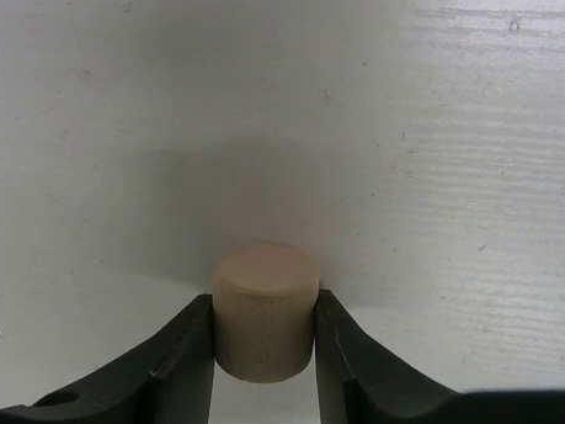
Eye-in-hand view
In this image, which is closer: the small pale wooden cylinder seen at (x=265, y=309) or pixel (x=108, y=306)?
small pale wooden cylinder seen at (x=265, y=309)
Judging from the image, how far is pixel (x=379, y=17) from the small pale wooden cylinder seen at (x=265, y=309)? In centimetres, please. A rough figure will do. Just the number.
8
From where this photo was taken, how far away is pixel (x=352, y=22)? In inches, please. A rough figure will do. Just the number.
5
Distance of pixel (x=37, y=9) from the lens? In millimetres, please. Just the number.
134
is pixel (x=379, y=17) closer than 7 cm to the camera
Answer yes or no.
No.
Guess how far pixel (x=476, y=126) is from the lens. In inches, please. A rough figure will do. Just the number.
5
